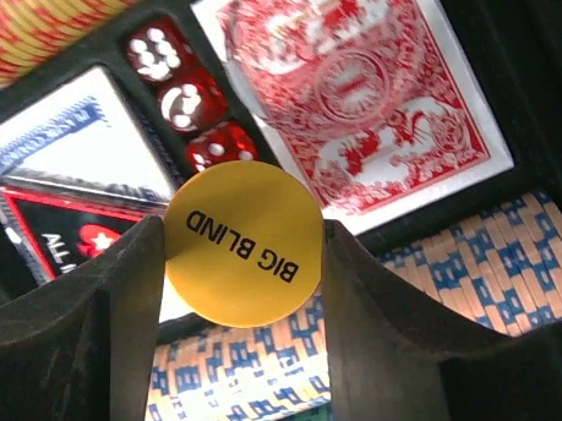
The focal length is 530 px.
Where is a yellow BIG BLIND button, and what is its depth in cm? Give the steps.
Pixel: (241, 217)
Edge pixels: (243, 162), (243, 326)
Span in the image = 326 - 162 = 164 px
Real span: about 4.7 cm
Depth = focal length * real span / span in the image = 530 * 4.7 / 164 = 15.2 cm
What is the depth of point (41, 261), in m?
0.19
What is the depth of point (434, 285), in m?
0.16
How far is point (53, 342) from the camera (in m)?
0.07
